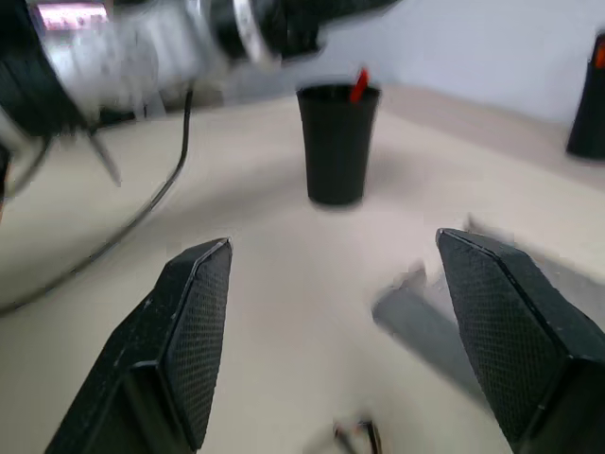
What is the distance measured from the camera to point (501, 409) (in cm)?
7.1

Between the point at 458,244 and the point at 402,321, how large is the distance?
0.533ft

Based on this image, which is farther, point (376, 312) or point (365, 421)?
point (376, 312)

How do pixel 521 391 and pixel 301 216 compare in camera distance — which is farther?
pixel 301 216

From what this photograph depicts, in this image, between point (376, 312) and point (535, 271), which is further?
point (376, 312)

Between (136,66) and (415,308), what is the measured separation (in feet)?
0.79

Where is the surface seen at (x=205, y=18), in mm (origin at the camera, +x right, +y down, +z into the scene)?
(-60, -138, 244)

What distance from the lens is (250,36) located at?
24.5 centimetres

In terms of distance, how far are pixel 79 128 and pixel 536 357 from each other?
29.5 cm

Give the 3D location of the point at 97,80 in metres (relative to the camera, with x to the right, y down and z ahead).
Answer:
(-0.131, -0.096, 0.243)

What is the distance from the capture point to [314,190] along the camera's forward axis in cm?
38.3

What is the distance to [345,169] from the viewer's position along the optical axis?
1.188 ft

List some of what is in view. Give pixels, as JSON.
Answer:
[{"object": "red marker", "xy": [359, 84]}]

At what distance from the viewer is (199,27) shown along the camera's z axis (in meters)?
0.24

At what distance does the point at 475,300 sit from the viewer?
81 mm

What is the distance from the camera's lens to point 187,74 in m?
0.26

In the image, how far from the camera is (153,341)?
0.197 ft

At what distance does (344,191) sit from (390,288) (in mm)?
124
